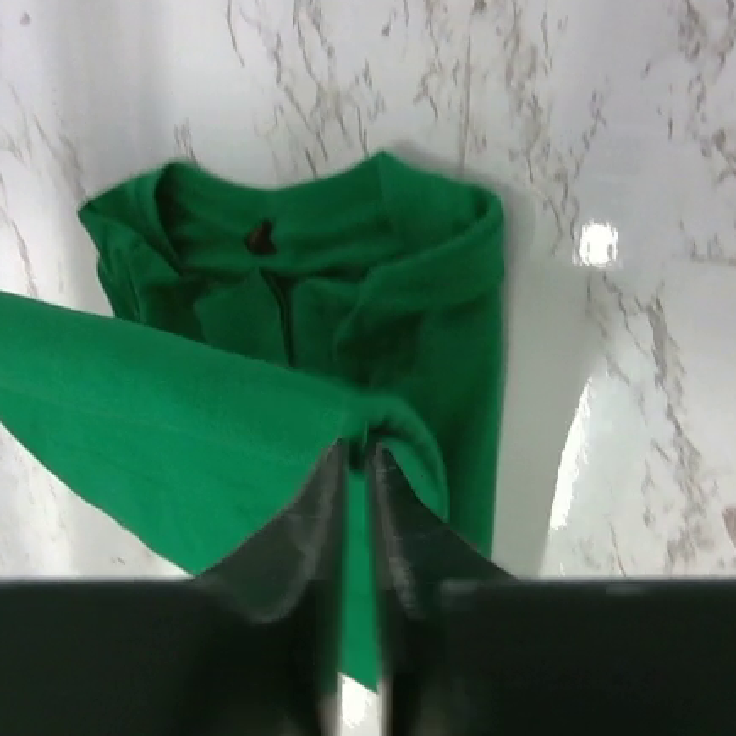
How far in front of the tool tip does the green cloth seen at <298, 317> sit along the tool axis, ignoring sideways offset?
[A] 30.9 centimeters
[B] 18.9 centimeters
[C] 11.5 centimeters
[C] 11.5 centimeters
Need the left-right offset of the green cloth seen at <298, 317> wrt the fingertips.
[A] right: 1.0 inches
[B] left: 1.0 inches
[B] left: 1.0 inches
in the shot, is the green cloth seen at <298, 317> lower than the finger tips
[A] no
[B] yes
[A] no
